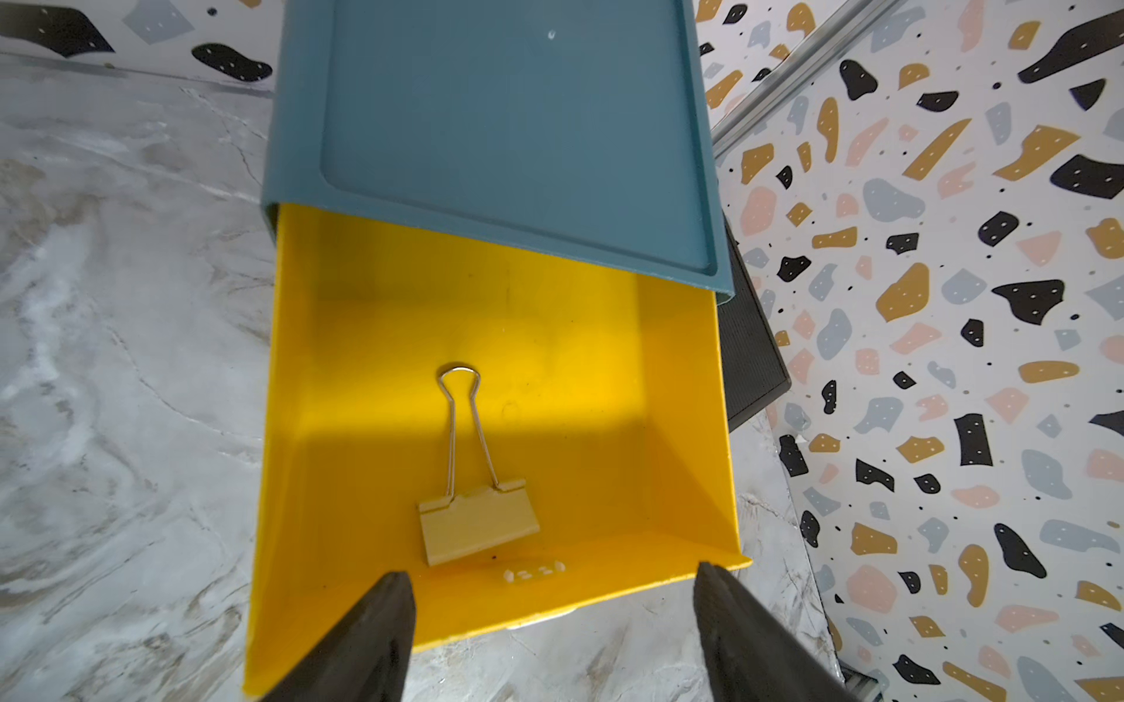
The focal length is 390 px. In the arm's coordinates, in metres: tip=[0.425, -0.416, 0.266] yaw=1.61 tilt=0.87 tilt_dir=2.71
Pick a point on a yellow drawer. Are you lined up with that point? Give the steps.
Yellow drawer: pixel (608, 365)
Spot straight below the gripper: (465, 546)
Gap right in the image ≈ 0.073 m
Gap up in the image ≈ 0.081 m
Image right, in the arm's axes = (cos(yaw), sin(yaw)) = (cos(1.61), sin(1.61)) = (-0.039, 0.999)
Image up, in the arm's axes = (-sin(yaw), cos(yaw)) = (-0.999, -0.039)
Move = gap right × image right + gap up × image up = 0.073 × (-0.039, 0.999) + 0.081 × (-0.999, -0.039) = (-0.084, 0.070) m
Target = tip + move = (0.425, -0.416) + (-0.084, 0.070) = (0.341, -0.346) m
Distance to move = √((-0.084)² + 0.070²) = 0.109 m
Lined up (within 0.02 m)? 0.109 ≥ 0.02, so no
